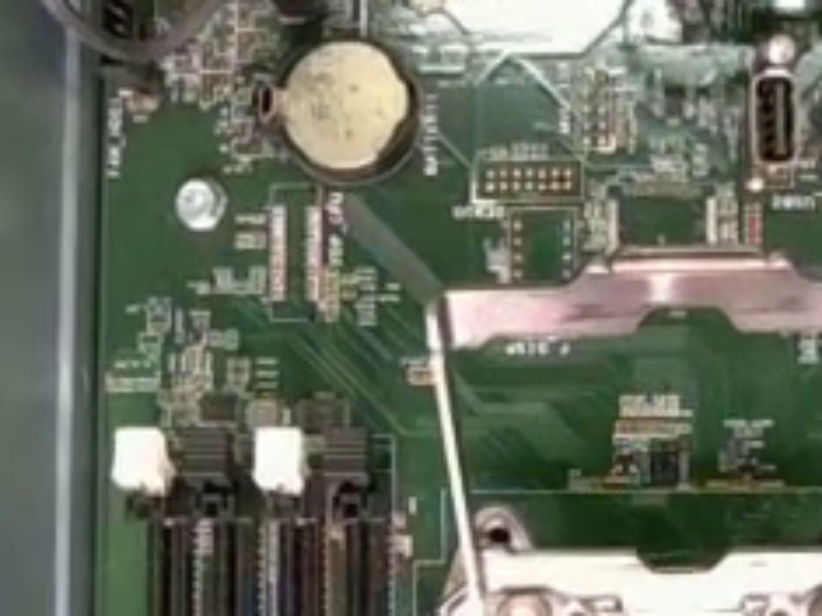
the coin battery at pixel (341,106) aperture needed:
2.2cm.
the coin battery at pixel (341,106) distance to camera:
21.2cm.
